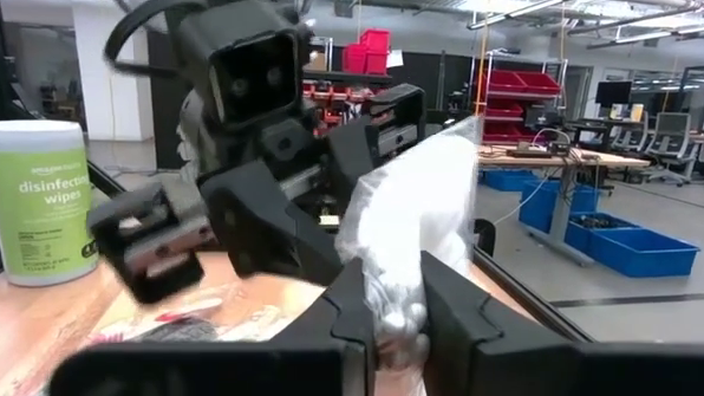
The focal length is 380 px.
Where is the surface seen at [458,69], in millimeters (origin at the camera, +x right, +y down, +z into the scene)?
(1355, -1634, 4836)

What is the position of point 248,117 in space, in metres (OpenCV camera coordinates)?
(-0.054, -0.042, 0.199)

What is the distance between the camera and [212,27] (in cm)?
17.7

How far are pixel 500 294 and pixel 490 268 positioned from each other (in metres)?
0.066

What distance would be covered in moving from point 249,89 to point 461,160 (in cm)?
11.8

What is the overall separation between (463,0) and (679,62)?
3.095m

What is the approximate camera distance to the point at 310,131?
0.213m

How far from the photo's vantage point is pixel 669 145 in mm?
4798

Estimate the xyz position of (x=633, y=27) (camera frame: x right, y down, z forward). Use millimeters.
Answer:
(3771, -2278, 5056)

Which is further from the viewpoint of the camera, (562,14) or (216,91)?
(562,14)

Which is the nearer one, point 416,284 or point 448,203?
point 416,284

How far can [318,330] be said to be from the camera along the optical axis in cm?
6.1

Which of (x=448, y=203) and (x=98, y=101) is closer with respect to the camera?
(x=448, y=203)

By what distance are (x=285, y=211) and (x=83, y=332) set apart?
15.74 inches

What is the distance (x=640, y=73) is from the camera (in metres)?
5.168

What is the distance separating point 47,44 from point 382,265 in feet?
19.739

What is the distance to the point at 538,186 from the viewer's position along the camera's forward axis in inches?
123.25

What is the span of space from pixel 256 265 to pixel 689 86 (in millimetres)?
6652

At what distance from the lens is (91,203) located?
0.557m

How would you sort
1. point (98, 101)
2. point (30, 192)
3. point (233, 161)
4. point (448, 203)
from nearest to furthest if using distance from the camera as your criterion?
point (448, 203)
point (233, 161)
point (30, 192)
point (98, 101)

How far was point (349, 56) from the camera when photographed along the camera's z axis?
2.284 m

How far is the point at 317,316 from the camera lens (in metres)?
0.066

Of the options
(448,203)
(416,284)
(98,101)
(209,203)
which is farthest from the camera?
(98,101)
